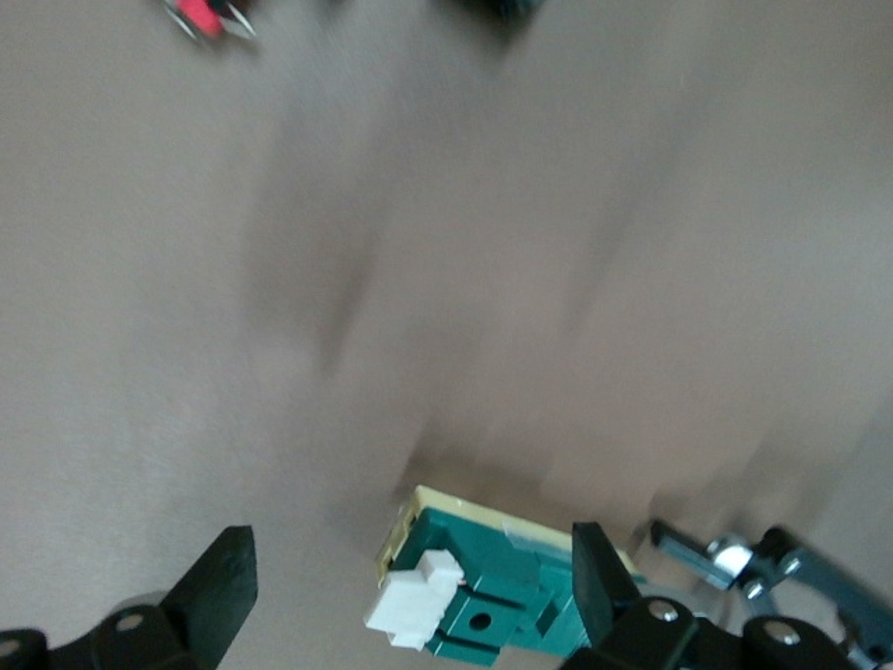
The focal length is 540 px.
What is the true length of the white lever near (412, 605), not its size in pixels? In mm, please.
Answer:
About 38 mm
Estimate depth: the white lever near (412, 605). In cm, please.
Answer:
About 19.0 cm
